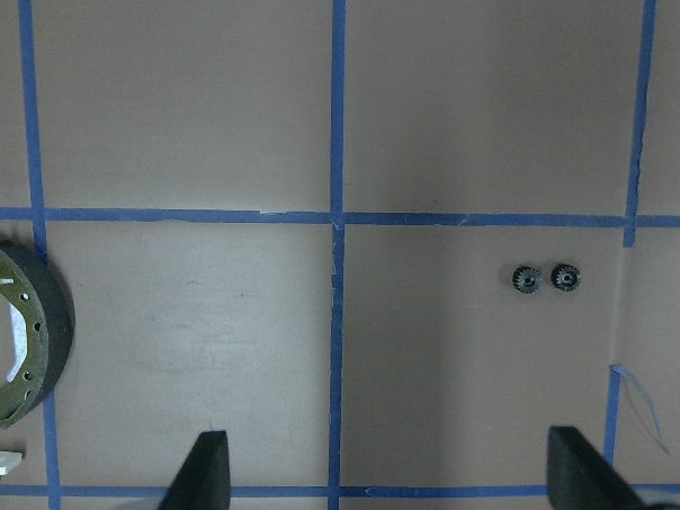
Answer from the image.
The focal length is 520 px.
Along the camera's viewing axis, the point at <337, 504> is 0.46 meters out.
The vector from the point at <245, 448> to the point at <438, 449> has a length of 0.17 meters.
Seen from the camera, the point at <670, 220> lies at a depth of 0.43 meters.
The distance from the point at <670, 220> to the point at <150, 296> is 0.43 meters.
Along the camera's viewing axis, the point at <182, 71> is 0.41 meters out.
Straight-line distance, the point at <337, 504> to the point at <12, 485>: 0.28 meters.
